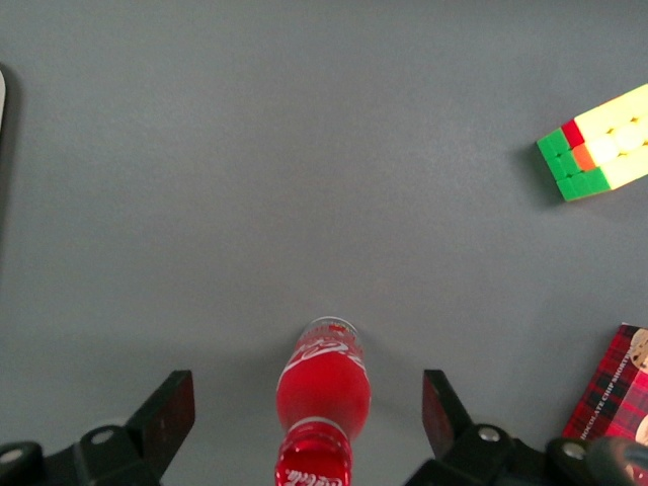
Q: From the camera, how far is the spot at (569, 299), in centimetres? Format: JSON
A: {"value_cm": 31.8}
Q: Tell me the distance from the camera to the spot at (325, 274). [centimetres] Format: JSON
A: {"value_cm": 32.5}
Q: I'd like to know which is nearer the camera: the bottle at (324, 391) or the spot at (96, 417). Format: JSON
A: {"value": "bottle at (324, 391)"}
